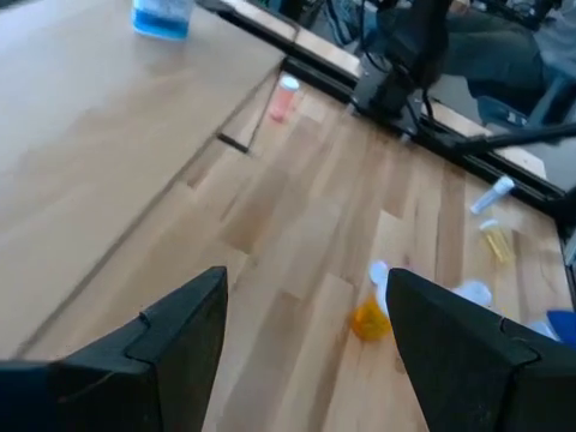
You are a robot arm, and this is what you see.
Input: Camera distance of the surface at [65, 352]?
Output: 0.310 metres
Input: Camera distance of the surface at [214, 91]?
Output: 0.337 metres
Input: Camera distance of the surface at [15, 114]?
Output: 0.248 metres
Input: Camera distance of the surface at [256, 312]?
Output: 0.392 metres
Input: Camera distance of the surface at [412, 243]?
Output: 0.533 metres
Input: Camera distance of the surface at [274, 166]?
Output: 0.530 metres
